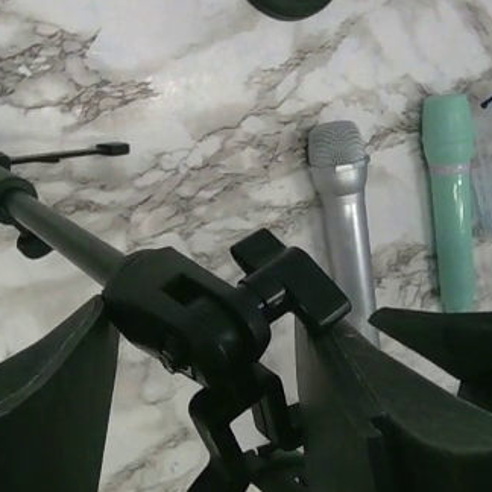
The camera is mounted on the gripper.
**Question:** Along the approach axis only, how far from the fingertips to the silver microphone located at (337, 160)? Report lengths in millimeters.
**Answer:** around 258 millimeters

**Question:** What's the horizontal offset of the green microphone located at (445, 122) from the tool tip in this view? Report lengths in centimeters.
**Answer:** 18.9 centimeters to the right

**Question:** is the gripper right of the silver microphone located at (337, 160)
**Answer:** no

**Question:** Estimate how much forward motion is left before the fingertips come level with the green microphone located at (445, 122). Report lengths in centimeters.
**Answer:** around 33.2 centimeters

